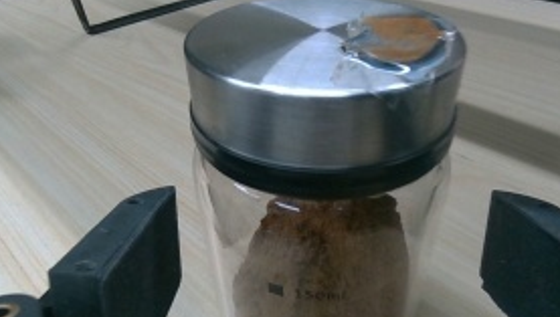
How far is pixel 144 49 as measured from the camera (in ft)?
1.22

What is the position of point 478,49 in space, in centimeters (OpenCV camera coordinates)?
(15.5, -8.5, 34.5)

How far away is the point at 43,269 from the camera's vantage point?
0.605ft

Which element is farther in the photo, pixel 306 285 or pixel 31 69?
pixel 31 69

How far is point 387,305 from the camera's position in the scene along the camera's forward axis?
0.363ft

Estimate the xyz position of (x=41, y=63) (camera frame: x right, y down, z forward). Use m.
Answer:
(-0.187, -0.074, 0.354)

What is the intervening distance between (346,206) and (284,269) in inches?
0.87

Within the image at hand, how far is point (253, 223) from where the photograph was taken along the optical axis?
0.10 metres

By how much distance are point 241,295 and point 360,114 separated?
0.06 meters

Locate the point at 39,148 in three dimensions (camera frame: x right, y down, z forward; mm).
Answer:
(-140, -6, 259)

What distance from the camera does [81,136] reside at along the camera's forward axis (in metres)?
0.27

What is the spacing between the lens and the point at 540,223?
0.07 meters

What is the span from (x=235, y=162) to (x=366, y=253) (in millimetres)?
36

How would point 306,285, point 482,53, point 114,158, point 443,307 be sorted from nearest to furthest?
point 306,285 → point 443,307 → point 114,158 → point 482,53

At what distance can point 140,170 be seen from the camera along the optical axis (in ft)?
0.79

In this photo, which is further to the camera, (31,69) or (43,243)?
(31,69)

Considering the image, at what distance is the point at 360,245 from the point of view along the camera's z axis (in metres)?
0.10

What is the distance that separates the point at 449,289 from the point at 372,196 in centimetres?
9.5

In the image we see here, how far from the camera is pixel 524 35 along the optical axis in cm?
36.8

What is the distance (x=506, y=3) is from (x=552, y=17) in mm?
49

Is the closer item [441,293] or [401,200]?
[401,200]

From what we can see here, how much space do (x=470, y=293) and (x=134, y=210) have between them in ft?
0.45

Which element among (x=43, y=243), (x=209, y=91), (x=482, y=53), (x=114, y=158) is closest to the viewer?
(x=209, y=91)
